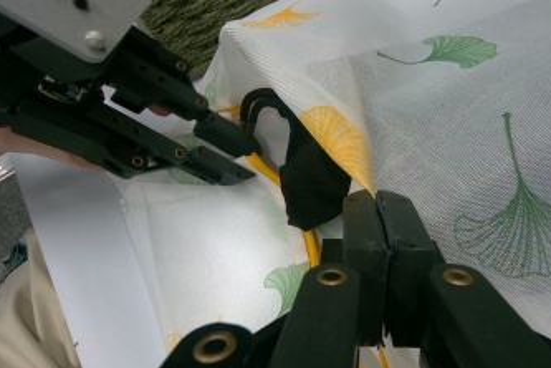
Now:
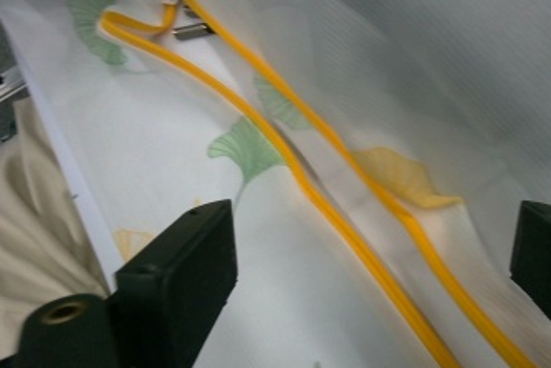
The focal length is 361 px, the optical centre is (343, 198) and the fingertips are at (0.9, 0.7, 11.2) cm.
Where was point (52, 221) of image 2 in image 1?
[51, 346]
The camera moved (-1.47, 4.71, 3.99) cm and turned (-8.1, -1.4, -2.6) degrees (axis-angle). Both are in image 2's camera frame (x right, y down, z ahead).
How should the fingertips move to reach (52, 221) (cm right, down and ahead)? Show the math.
Match in image 1: (51, 346)
Lens distortion: small
With the camera's turn undone = (51, 346) rotated by (8.1, 1.4, 2.6) degrees = (72, 275)
Parallax in y = 275 - 221 = 54 px
Pixels from centre = 275 - 198 = 77 px
Depth = (focal length * move down - pixels from centre * move ahead) / parallax = (361 * 4.71 - 77 * 3.99) / 54 = (1700.31 - 307.23) / 54 = 1393.08 / 54 = 25.8 cm
Right of the camera ≈ -21.1 cm
Down from the camera ≈ 1.6 cm
Offset = (right, down, depth) - fingertips = (-21.1, 1.6, 25.8) - (0.9, 0.7, 11.2) = (-22.0, 0.9, 14.6) cm
Between the fingers? no
